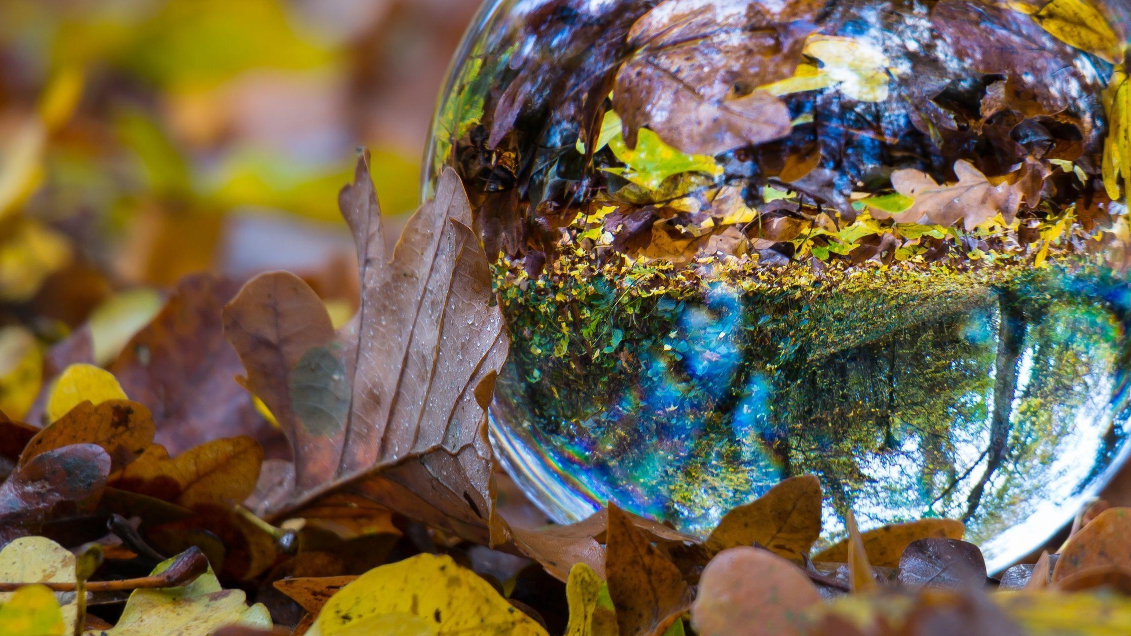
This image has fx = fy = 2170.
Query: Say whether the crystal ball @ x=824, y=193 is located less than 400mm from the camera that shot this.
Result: yes
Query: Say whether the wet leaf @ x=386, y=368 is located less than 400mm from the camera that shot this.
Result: yes
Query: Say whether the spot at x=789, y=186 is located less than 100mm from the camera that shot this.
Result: no
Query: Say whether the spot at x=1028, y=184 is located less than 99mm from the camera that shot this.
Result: no
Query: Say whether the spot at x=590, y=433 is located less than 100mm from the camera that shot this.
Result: no
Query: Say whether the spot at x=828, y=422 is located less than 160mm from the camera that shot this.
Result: no
